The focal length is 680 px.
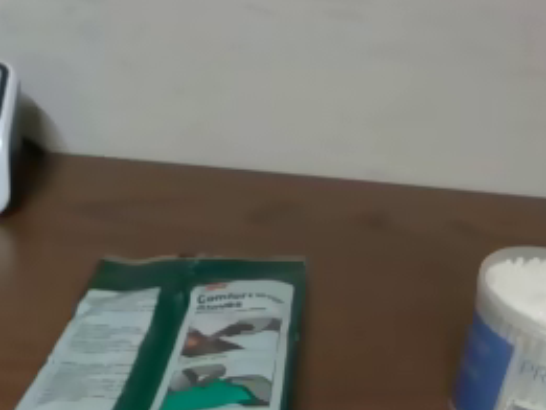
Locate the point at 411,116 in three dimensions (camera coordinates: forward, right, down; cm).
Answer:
(60.0, 11.8, -7.5)

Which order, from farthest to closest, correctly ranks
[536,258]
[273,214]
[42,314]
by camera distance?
[273,214]
[42,314]
[536,258]

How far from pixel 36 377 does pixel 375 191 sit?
0.361m

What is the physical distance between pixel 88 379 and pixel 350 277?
212 mm

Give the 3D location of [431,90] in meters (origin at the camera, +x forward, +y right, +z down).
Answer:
(0.591, 0.133, -0.095)

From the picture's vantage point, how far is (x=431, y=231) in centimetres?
55.1

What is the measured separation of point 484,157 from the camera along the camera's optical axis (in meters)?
0.615

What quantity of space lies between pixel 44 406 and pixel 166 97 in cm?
34.8

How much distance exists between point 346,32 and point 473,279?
225 millimetres

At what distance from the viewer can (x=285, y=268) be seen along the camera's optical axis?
431 millimetres

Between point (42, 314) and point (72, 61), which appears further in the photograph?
point (72, 61)

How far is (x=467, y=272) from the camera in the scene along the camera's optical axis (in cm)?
49.4

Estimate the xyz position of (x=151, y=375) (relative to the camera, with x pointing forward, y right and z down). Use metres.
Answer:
(0.319, -0.059, 0.082)

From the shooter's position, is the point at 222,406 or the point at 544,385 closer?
the point at 222,406

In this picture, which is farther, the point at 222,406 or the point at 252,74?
the point at 252,74

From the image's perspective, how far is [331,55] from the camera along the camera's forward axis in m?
0.579

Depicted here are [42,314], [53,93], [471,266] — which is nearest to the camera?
[42,314]

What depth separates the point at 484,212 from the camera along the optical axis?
1.935 ft

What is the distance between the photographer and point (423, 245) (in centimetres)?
52.7

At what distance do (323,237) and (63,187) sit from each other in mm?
218

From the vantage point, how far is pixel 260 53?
57.9 cm

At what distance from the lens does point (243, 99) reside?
59.6 centimetres

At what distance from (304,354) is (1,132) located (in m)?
0.269
